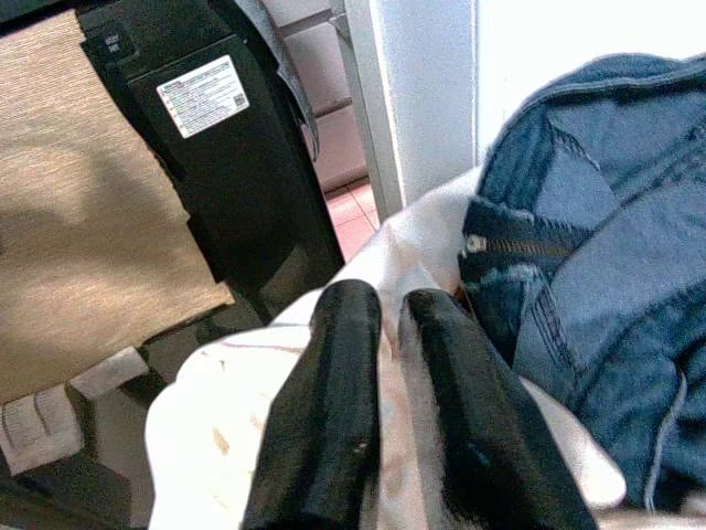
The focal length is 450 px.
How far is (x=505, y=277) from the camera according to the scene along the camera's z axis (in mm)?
225

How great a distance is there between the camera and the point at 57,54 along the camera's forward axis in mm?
318

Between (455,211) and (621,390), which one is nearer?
(621,390)

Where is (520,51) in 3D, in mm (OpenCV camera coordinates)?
(80, -100, 212)

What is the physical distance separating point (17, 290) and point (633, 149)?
0.487 metres

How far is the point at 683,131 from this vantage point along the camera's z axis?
0.211 m

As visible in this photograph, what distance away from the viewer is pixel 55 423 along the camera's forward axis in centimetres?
50.1

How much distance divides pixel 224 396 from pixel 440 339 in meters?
0.133

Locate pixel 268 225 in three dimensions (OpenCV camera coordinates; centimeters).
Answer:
(-9.2, -3.8, 49.0)

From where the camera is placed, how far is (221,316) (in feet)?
1.739

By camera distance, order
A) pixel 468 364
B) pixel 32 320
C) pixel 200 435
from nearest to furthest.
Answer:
pixel 468 364 < pixel 200 435 < pixel 32 320

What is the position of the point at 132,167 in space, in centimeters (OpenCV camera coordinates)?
(-18.9, -8.0, 38.1)

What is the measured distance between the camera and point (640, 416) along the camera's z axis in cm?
18.4

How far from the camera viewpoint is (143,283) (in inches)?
17.69

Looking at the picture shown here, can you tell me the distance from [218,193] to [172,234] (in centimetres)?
6.0

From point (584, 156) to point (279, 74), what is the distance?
290mm

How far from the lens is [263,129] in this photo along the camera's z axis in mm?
422

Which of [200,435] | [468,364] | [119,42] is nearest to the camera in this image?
[468,364]

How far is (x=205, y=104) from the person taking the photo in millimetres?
377

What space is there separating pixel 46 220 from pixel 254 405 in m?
0.309

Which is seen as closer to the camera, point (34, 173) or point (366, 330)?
point (366, 330)

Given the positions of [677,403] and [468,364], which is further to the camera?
[677,403]

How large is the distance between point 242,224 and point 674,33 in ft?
1.250
